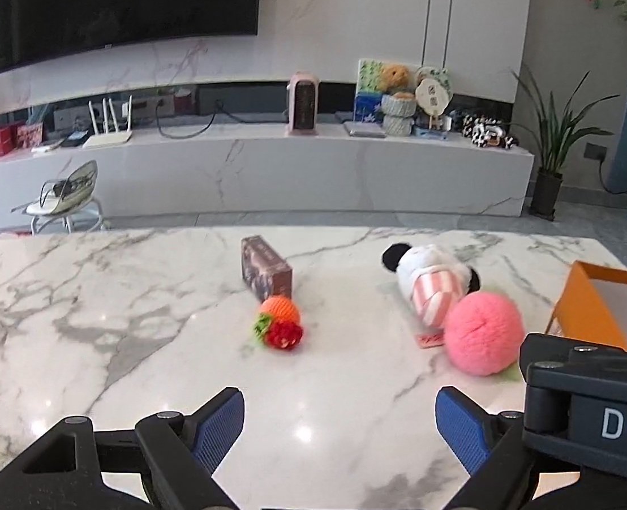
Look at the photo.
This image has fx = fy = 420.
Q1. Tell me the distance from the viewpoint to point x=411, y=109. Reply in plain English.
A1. Depth: 1.62 m.

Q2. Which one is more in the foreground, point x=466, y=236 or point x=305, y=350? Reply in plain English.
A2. Point x=305, y=350, by the look of it.

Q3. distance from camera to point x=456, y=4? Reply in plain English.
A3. Close to 1.55 m.

